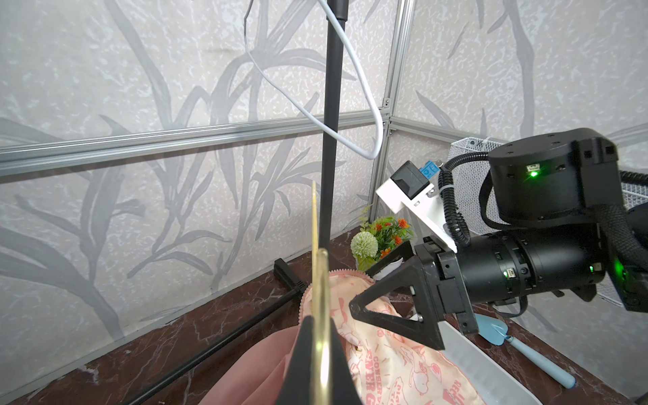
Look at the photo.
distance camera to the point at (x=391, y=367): 0.22 m.
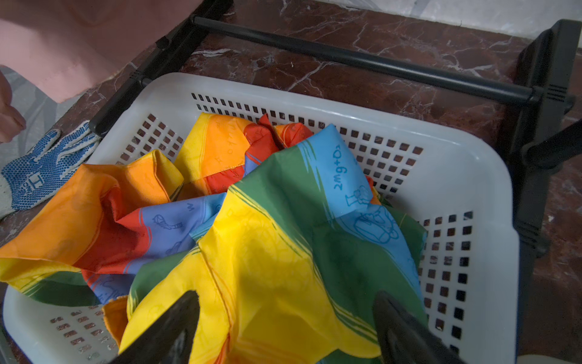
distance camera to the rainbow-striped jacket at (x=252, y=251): 0.12 m.
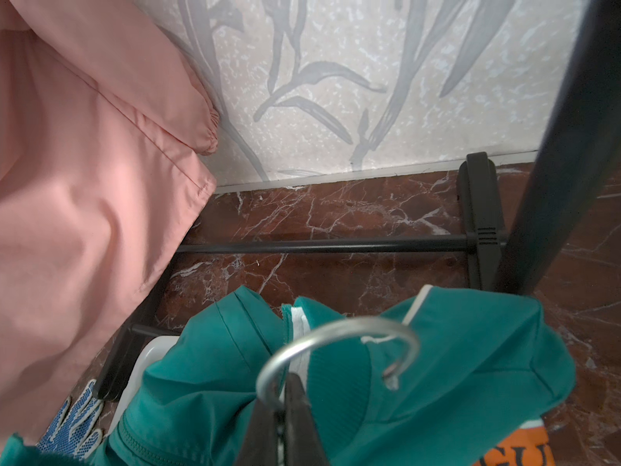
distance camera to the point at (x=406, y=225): 0.38 m.
